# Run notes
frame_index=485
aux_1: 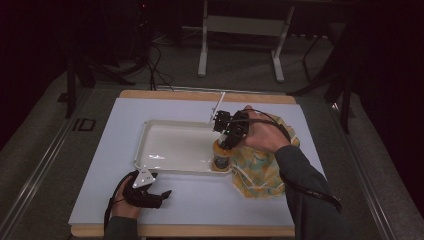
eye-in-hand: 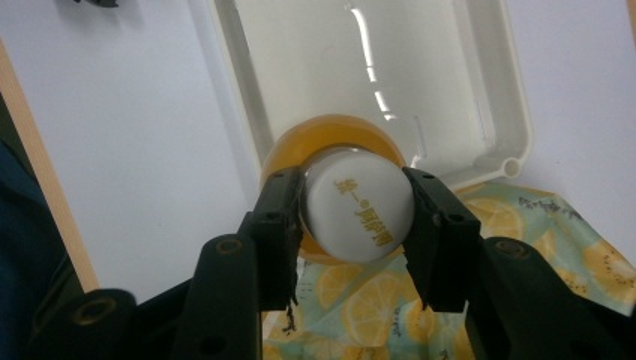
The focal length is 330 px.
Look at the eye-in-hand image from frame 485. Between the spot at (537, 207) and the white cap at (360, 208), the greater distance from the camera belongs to the spot at (537, 207).
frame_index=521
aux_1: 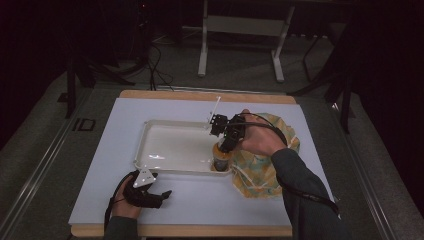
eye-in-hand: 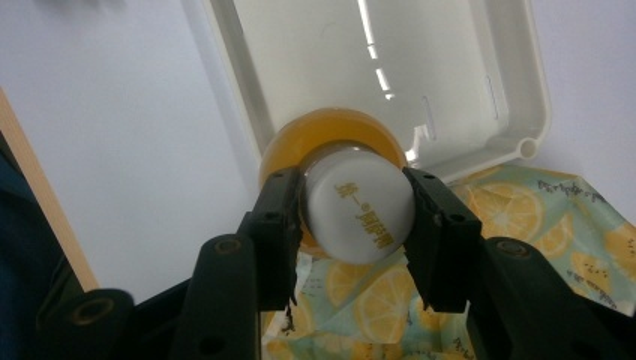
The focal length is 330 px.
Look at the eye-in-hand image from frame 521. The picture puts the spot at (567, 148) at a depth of 275 millimeters.
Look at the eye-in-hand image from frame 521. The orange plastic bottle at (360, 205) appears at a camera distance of 92 millimeters.
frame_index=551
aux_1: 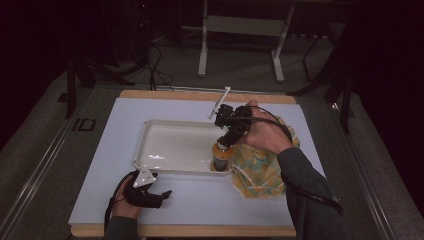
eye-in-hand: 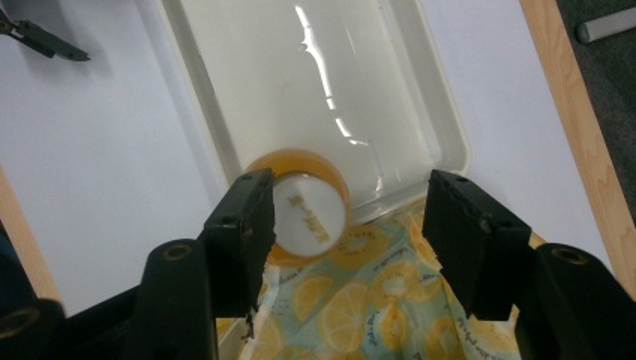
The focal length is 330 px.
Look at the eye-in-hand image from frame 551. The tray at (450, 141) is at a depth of 299 millimeters.
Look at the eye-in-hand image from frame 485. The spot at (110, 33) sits 239 millimeters from the camera.
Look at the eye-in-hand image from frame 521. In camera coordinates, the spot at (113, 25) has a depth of 221 millimeters.
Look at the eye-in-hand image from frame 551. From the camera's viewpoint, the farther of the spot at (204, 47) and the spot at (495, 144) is the spot at (495, 144).
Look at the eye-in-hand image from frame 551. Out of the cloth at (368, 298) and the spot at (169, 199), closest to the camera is the cloth at (368, 298).
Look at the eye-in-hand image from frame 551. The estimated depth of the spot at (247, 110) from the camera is 280 millimeters.
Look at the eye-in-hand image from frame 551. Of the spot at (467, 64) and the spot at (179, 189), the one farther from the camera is the spot at (467, 64).
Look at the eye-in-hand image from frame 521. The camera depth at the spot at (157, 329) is 63 millimeters.
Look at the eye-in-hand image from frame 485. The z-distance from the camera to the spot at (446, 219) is 77 millimeters.
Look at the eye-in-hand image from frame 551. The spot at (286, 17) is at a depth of 288 millimeters.
